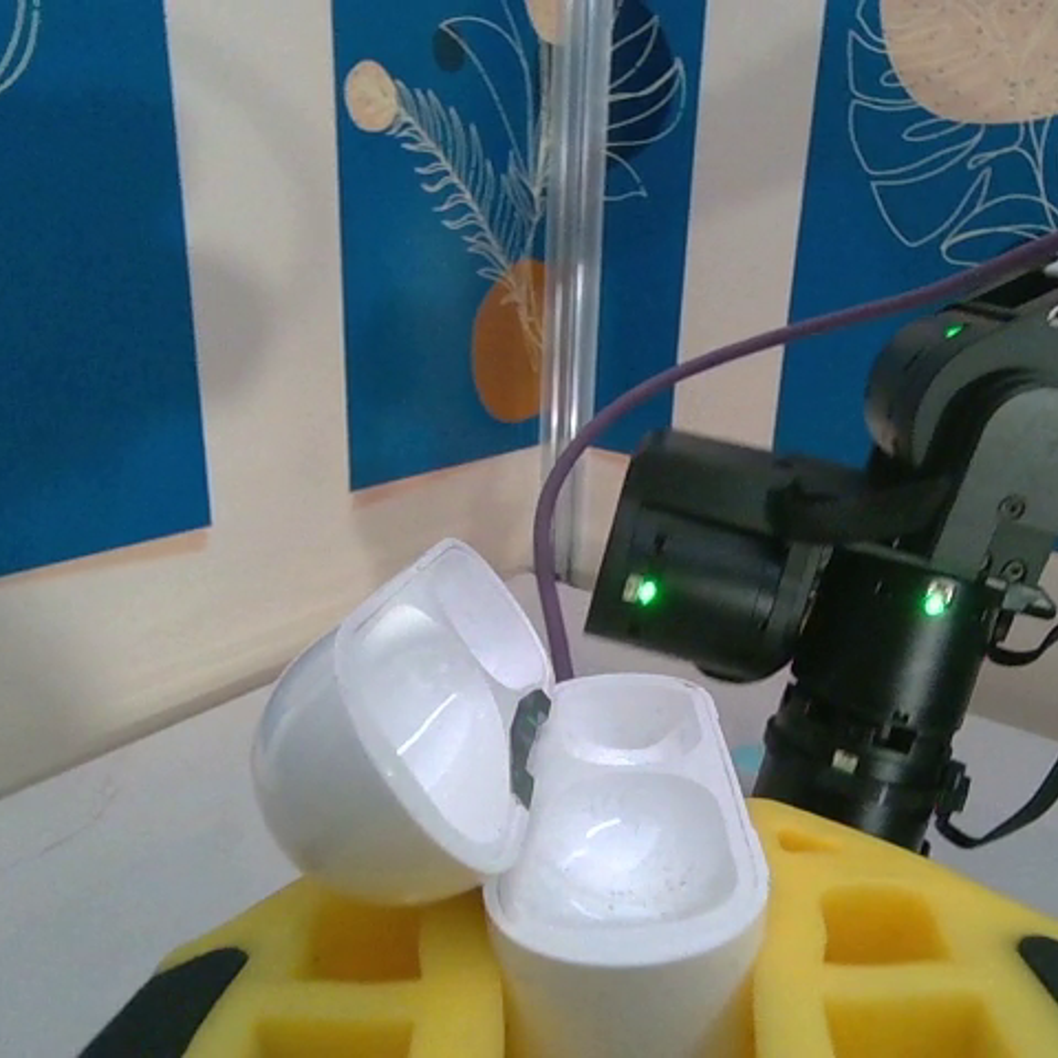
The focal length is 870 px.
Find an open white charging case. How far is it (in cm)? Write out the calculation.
Pixel: (629, 871)
Endpoints: (327, 637), (746, 978)
Span in the image = sqrt((746 - 327)^2 + (978 - 637)^2) = 540 px
Physical span: about 3.7 cm
Depth = focal length * physical span / span in the image = 870 * 3.7 / 540 = 6.0 cm
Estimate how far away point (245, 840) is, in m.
0.501
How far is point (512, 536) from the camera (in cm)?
92.7
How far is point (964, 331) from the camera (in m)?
0.239
